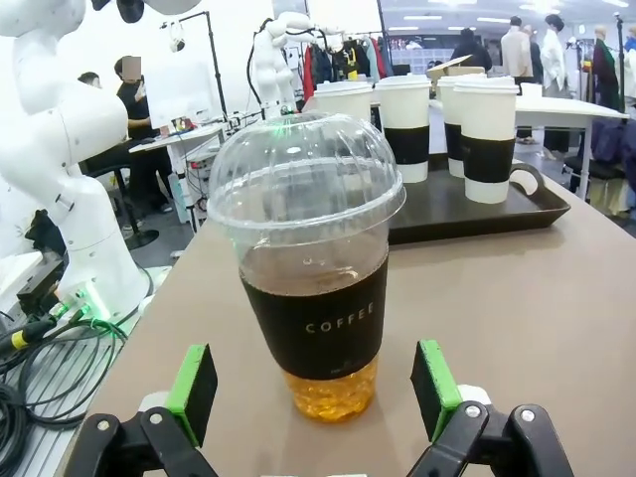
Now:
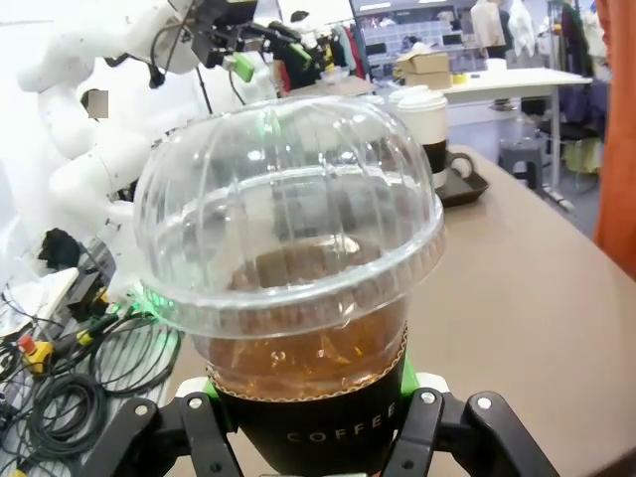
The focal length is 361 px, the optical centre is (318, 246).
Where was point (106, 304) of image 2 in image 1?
[56, 302]
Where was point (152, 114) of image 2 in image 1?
[159, 100]
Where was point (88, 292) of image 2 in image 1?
[43, 283]
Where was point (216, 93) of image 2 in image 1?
[232, 91]
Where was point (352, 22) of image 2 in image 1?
[380, 35]
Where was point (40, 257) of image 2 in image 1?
[27, 236]
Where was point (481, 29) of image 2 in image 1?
[510, 58]
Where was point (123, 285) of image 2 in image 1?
[74, 282]
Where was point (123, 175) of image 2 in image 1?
[86, 142]
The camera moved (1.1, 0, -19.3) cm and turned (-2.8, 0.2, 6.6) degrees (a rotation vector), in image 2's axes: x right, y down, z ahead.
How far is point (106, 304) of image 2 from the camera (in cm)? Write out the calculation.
Same point in image 1: (56, 302)
Lens distortion: too large to triangulate
Depth by eye: about 83.8 cm
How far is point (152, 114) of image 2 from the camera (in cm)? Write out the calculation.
Same point in image 1: (159, 100)
Lens distortion: too large to triangulate
Depth by eye: about 200.4 cm
